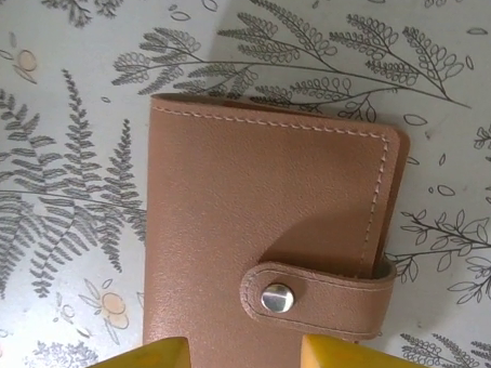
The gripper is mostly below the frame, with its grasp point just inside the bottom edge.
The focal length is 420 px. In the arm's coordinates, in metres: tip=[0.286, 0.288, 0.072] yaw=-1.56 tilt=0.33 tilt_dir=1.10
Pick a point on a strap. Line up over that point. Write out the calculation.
Strap: at (319, 293)
Where the gripper would land: (279, 282)
Error right in the image ~ 0.011 m
Error up in the image ~ -0.003 m
Image right, in the arm's axes = (cos(yaw), sin(yaw)) = (cos(-1.56), sin(-1.56)) = (0.011, -1.000)
Image up, in the arm's axes = (-sin(yaw), cos(yaw)) = (1.000, 0.011)
Move = error right * image right + error up * image up = 0.011 * (0.011, -1.000) + (-0.003) * (1.000, 0.011) = (-0.003, -0.011) m
Goal = tip + move = (0.286, 0.288) + (-0.003, -0.011) = (0.283, 0.277) m
Distance to move = sqrt((-0.003)**2 + (-0.011)**2) = 0.011 m
Already lined up (within 0.02 m)? 0.011 < 0.02, so yes
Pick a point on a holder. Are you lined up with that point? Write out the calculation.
Holder: at (261, 262)
Where the gripper would land: (279, 282)
Error right in the image ~ -0.007 m
Error up in the image ~ 0.005 m
Image right, in the arm's axes = (cos(yaw), sin(yaw)) = (cos(-1.56), sin(-1.56)) = (0.011, -1.000)
Image up, in the arm's axes = (-sin(yaw), cos(yaw)) = (1.000, 0.011)
Move = error right * image right + error up * image up = -0.007 * (0.011, -1.000) + 0.005 * (1.000, 0.011) = (0.005, 0.007) m
Goal = tip + move = (0.286, 0.288) + (0.005, 0.007) = (0.291, 0.295) m
Distance to move = sqrt(0.005**2 + 0.007**2) = 0.009 m
Lined up (within 0.02 m)? 0.009 < 0.02, so yes
